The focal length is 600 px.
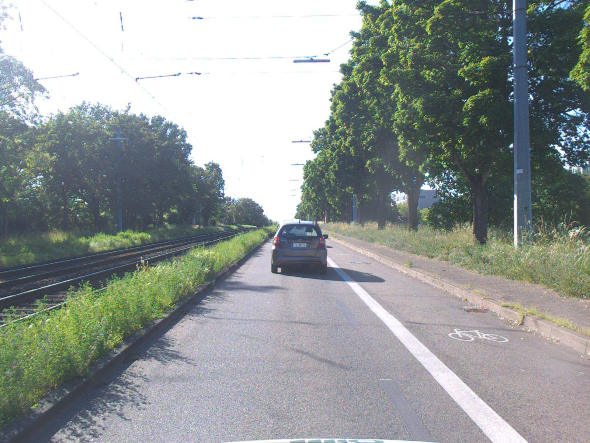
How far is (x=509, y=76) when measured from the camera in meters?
20.1

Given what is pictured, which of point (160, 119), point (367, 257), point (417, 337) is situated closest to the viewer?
point (417, 337)

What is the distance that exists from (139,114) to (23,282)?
197ft

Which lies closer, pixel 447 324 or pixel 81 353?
pixel 81 353

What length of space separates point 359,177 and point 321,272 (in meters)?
25.9

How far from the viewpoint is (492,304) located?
36.1 ft

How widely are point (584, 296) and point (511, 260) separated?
3.99 metres

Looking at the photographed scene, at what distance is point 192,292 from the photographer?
37.3ft

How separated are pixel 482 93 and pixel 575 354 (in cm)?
1303

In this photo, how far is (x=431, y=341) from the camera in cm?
767

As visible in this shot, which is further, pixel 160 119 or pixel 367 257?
pixel 160 119

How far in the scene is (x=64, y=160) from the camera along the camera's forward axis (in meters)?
60.7

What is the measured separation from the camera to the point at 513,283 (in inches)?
518

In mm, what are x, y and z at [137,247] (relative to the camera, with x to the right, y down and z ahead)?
(-8911, 1389, 33937)

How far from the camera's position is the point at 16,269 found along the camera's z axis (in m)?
20.6

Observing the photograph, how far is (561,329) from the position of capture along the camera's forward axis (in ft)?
27.0

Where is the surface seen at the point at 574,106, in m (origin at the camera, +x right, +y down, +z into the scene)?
(9.84, -3.86, 20.75)

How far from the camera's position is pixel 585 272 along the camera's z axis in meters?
10.5

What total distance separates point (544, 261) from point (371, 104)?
24690mm

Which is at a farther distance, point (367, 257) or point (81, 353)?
point (367, 257)

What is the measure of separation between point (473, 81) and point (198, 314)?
13.2 metres

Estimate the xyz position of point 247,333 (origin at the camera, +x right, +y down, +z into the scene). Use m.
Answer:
(-0.64, 1.44, 8.09)

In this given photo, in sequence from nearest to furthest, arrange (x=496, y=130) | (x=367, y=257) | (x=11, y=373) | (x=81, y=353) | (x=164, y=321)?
(x=11, y=373)
(x=81, y=353)
(x=164, y=321)
(x=496, y=130)
(x=367, y=257)
